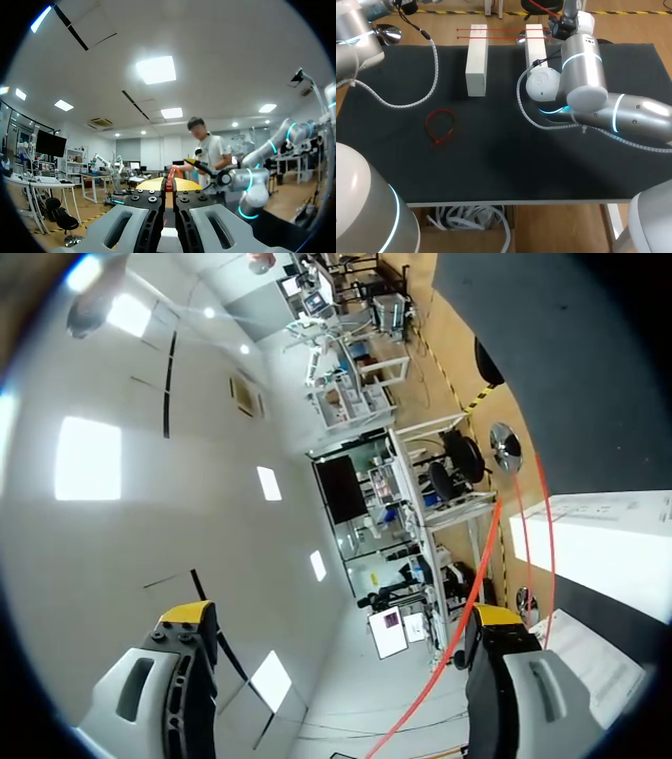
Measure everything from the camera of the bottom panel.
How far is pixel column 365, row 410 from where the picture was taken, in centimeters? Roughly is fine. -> Somewhere near 408 centimeters.
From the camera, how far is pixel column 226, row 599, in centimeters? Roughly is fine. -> I'd estimate 185 centimeters.
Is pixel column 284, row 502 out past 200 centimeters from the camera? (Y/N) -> Y
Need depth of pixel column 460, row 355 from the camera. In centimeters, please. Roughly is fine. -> 123 centimeters.
